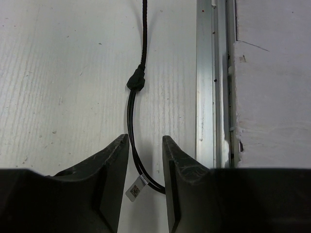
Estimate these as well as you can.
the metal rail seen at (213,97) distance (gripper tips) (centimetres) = 9.9
